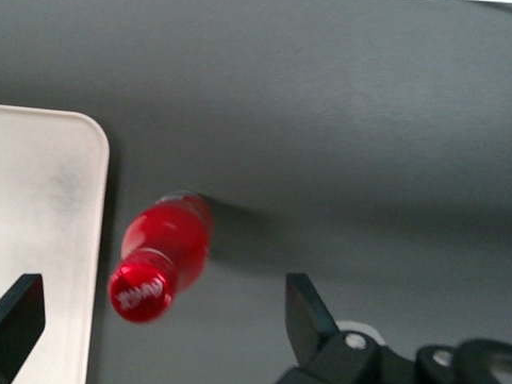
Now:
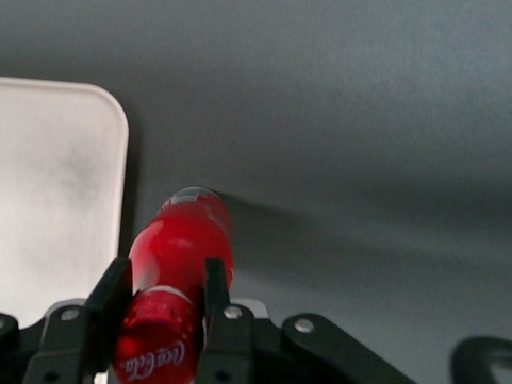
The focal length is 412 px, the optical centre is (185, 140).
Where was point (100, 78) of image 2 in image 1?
[85, 106]
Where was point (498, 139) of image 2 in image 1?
[414, 161]
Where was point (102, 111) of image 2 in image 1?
[87, 134]
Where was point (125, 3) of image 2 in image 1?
[107, 43]
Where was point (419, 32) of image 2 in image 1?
[351, 72]
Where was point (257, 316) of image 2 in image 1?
on the gripper
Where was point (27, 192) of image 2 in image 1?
[18, 204]
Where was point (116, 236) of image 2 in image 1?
[97, 243]
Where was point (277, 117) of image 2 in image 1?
[235, 141]
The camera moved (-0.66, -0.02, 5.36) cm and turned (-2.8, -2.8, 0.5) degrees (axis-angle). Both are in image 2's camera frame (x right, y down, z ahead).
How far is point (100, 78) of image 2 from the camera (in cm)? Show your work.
Same point in image 1: (85, 106)
Lens distortion: small
Corrected for the turn = (85, 106) rotated by (2.8, 2.8, -0.5) degrees = (105, 87)
Shift in y = 87 - 78 = 9 px, too small to triangulate
Depth by eye ≈ 31.0 cm
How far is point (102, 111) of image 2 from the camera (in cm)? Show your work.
Same point in image 1: (87, 134)
Lens distortion: small
Corrected for the turn = (87, 134) rotated by (2.8, 2.8, -0.5) degrees = (108, 115)
Shift in x = 108 - 102 = 6 px, too small to triangulate
Depth by eye ≈ 30.9 cm
